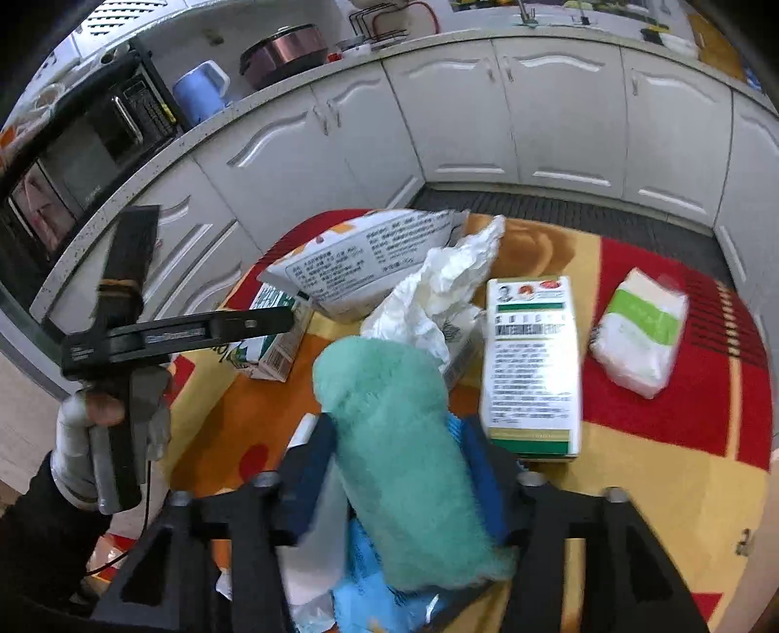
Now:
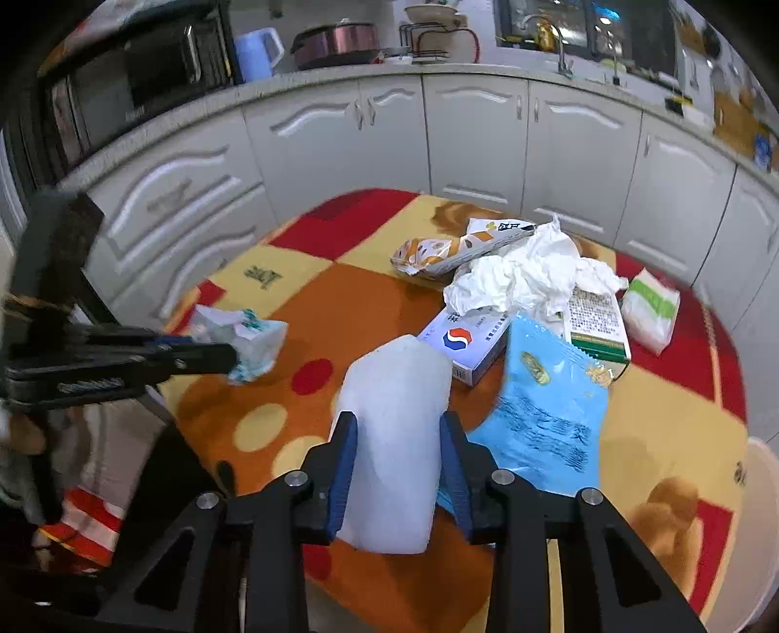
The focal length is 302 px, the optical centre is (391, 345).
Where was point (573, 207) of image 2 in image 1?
[573, 163]
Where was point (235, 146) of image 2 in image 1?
[196, 193]
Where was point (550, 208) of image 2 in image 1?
[549, 169]
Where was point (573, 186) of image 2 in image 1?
[567, 142]
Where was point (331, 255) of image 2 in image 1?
hidden
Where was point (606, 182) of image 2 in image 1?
[601, 131]
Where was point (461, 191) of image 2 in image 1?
[455, 168]
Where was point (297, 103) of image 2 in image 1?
[250, 130]
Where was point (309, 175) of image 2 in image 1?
[283, 196]
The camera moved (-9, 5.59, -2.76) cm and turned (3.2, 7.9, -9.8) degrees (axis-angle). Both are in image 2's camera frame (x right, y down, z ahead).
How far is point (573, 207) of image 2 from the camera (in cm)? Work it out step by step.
Match in image 1: (573, 163)
Lens distortion: too large to triangulate
Depth ≈ 101.5 cm
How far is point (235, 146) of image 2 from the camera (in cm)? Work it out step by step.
Match in image 1: (196, 193)
Lens distortion: too large to triangulate
Depth ≈ 48.8 cm
